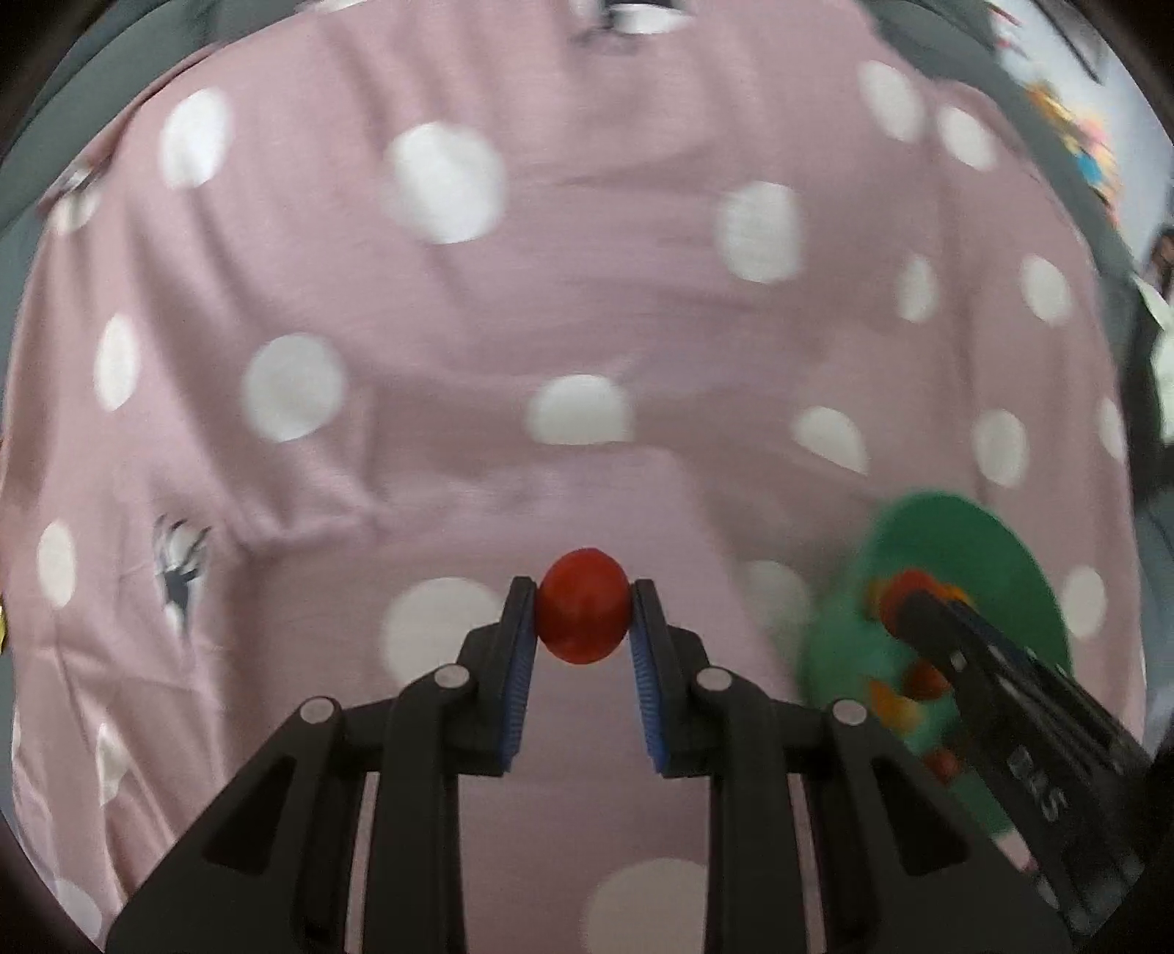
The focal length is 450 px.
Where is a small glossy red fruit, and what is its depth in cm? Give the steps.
Location: (585, 601)
Edges: (536, 606), (630, 606)
Apparent size = 630 - 536 = 94 px
Real size ≈ 2.4 cm
Depth = focal length · real size / apparent size = 450 · 2.4 / 94 = 11.5 cm
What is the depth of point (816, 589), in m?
0.24
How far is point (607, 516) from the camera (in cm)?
26.0
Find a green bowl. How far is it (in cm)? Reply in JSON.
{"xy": [943, 534], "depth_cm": 22.3}
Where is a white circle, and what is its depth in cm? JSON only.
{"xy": [295, 382], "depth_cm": 23.3}
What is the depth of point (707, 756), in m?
0.07
